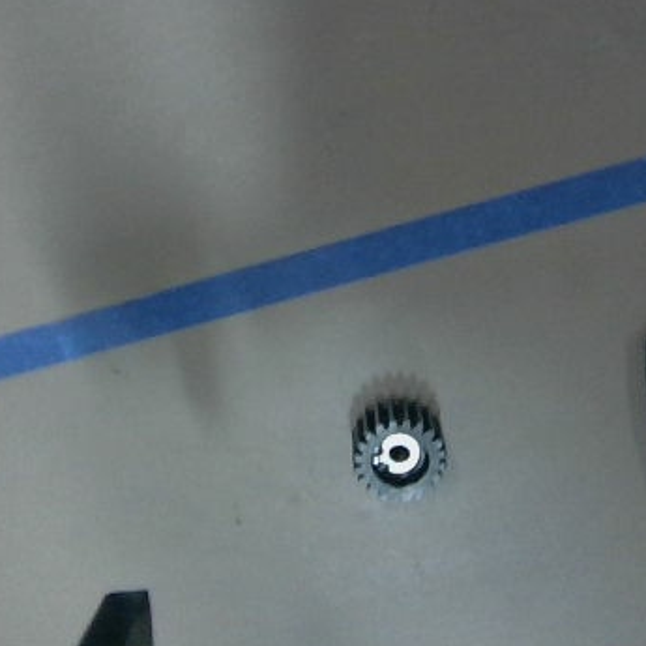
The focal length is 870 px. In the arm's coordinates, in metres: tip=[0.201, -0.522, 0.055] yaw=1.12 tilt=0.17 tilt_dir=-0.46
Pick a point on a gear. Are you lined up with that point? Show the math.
Gear: pixel (399, 452)
Going straight down, the gripper lands at: (394, 491)
Gap right in the picture ≈ 0.002 m
Gap up in the picture ≈ 0.008 m
Picture right, in the arm's axes = (cos(yaw), sin(yaw)) = (cos(1.12), sin(1.12)) = (0.436, 0.900)
Picture up, in the arm's axes = (-sin(yaw), cos(yaw)) = (-0.900, 0.436)
Move = gap right × picture right + gap up × picture up = 0.002 × (0.436, 0.900) + 0.008 × (-0.900, 0.436) = (-0.006, 0.005) m
Target = tip + move = (0.201, -0.522) + (-0.006, 0.005) = (0.195, -0.517) m
Distance to move = √((-0.006)² + 0.005²) = 0.008 m
Lined up (within 0.02 m)? 0.008 < 0.02, so yes
